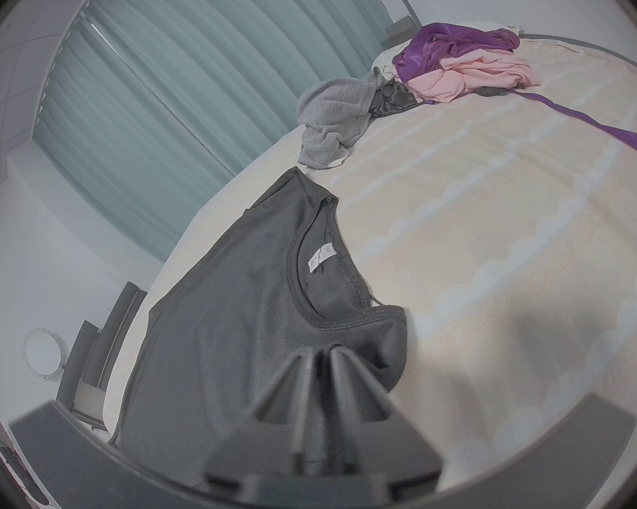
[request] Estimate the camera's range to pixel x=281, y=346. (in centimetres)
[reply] Roughly 15.0 cm from the viewpoint.
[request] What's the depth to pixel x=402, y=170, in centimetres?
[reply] About 20.0 cm.
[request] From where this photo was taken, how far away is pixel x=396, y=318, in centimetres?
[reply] Depth: 10.4 cm.
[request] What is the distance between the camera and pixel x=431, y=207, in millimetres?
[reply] 149 mm from the camera.
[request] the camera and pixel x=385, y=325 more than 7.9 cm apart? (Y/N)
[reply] Y
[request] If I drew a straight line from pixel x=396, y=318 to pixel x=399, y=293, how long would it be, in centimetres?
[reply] Straight line: 2.7 cm.
